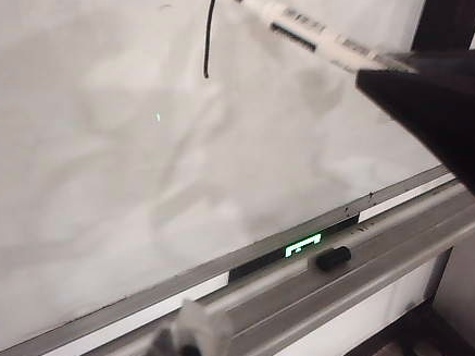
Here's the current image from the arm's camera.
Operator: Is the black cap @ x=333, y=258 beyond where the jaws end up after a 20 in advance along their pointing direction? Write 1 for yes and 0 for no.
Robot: 0
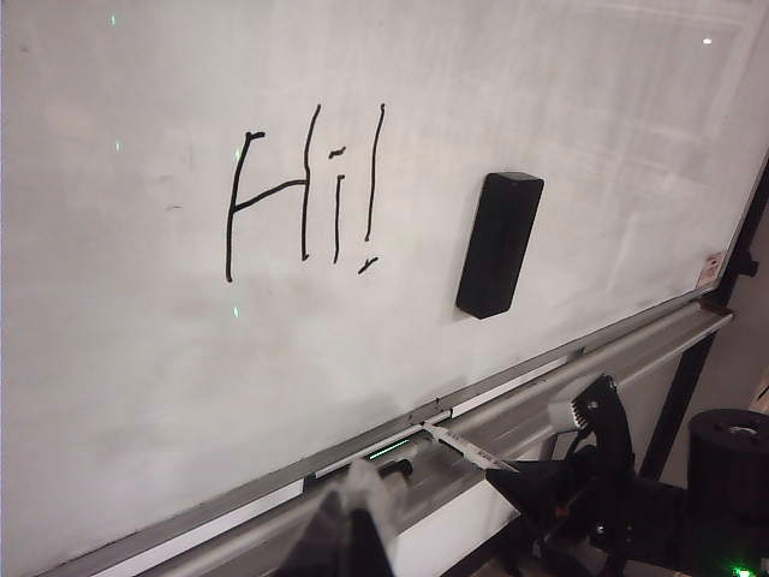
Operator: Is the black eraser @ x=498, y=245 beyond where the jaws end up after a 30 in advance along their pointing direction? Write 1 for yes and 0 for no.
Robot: 0
